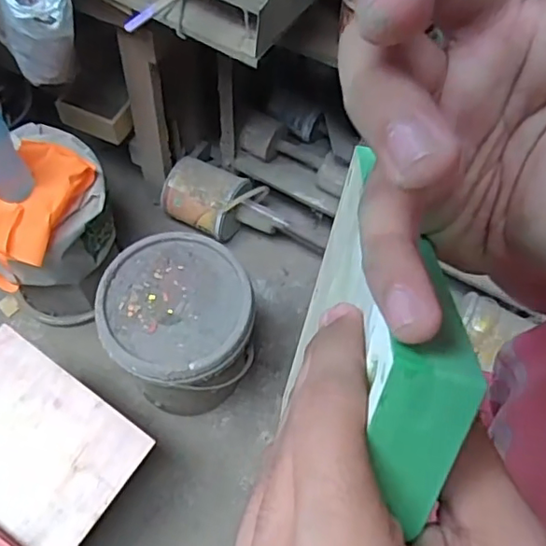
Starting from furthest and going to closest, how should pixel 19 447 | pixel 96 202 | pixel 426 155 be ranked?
pixel 96 202
pixel 19 447
pixel 426 155

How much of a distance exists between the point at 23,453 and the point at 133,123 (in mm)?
820

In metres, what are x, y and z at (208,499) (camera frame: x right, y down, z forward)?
(-0.150, 0.512, 1.313)

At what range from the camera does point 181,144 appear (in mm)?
1639

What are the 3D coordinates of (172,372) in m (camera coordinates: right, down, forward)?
(-0.189, 0.184, 1.051)

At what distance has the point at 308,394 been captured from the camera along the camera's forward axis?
0.14 metres

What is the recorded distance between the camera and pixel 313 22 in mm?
1151

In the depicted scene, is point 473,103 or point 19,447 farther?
point 19,447

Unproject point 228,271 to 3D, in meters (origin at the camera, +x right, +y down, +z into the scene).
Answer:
(-0.096, -0.005, 1.184)

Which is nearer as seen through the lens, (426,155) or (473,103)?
(426,155)

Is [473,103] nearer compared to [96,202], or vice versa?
[473,103]

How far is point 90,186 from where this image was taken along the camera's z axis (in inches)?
46.73

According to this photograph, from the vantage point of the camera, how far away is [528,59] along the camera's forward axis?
146 millimetres

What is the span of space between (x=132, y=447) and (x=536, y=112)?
99.7 cm

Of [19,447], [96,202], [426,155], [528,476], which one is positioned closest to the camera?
[426,155]

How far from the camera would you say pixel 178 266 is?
1.17 metres

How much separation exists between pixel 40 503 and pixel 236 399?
1.775ft

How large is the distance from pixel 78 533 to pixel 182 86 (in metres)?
1.14

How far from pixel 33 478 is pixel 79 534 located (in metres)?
0.14

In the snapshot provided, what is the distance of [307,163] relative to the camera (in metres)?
1.57

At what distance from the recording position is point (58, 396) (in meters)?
1.08

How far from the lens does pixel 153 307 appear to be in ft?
3.70

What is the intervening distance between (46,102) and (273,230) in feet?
3.00
